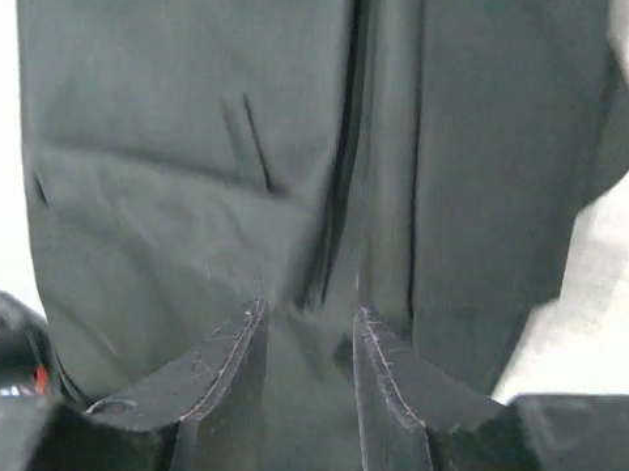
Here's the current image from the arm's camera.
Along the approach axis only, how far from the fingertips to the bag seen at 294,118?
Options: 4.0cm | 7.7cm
7.7cm
